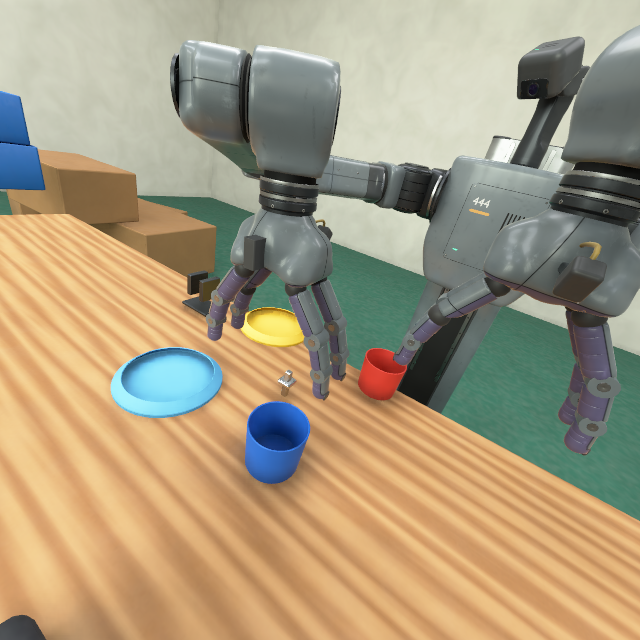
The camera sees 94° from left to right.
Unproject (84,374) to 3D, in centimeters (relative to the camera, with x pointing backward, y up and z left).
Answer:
(-51.2, -9.4, 40.5)

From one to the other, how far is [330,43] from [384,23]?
78.2cm

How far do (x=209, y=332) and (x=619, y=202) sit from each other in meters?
0.427

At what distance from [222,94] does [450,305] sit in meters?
0.270

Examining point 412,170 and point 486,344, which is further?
point 486,344

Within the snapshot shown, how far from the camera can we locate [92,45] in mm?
3794

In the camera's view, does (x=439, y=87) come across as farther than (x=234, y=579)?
Yes

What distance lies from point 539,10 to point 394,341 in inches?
149.16

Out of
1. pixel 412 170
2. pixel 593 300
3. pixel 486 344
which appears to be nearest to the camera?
pixel 593 300

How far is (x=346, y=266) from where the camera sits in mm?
4053

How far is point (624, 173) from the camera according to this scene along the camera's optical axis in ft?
0.690

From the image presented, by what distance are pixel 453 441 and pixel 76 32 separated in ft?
19.040

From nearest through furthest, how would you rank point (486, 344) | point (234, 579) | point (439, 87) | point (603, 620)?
point (234, 579), point (603, 620), point (486, 344), point (439, 87)

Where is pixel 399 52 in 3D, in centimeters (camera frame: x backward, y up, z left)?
(-379.0, 340.1, -101.1)

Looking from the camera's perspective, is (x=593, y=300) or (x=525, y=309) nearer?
(x=593, y=300)

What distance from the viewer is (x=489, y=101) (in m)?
3.489

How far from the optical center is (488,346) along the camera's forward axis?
2.817m

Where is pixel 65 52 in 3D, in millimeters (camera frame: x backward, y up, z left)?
(-3622, 3251, 3093)

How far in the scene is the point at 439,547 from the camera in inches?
15.43

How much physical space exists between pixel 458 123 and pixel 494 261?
176.10 inches

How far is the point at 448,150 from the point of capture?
3842 millimetres

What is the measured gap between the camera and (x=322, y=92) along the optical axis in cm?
23.6

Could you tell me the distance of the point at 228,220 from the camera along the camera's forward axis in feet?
15.884
